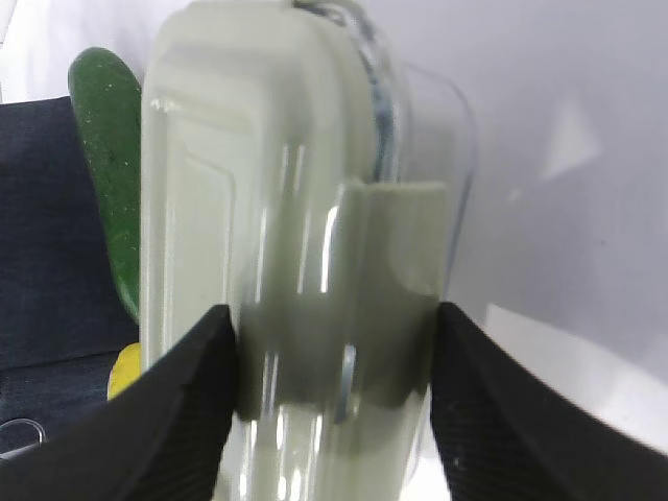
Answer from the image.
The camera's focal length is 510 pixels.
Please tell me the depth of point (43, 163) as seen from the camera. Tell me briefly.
Point (43, 163) has a depth from the camera of 34.1 centimeters.
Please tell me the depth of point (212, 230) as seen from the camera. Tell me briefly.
Point (212, 230) has a depth from the camera of 12.5 centimeters.
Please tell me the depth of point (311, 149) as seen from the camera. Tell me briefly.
Point (311, 149) has a depth from the camera of 9.4 centimeters.
